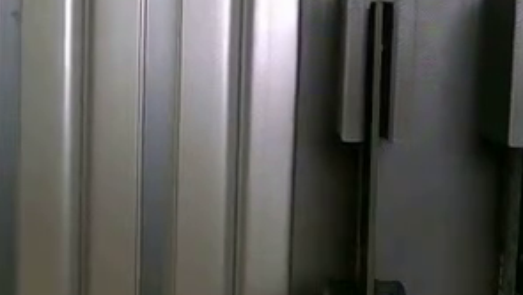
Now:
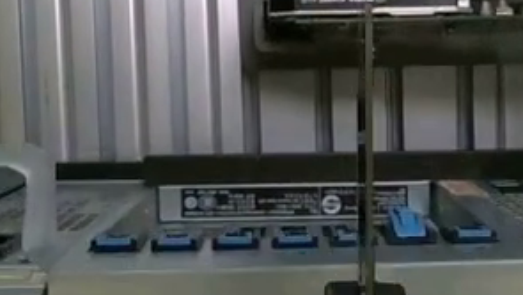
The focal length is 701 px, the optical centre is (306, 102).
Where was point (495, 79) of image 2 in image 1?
out of view
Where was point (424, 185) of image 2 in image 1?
out of view
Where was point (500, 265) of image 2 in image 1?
out of view
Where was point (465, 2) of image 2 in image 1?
out of view
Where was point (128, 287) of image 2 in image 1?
out of view
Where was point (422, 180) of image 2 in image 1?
out of view
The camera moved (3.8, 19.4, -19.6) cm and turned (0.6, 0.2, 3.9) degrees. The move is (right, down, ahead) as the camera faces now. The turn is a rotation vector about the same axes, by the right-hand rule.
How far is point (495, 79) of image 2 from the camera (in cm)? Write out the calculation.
In image 1: out of view, so can't triangulate
Estimated depth ≈ 38.8 cm
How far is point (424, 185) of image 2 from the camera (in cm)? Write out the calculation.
In image 1: out of view, so can't triangulate
Estimated depth ≈ 36.8 cm
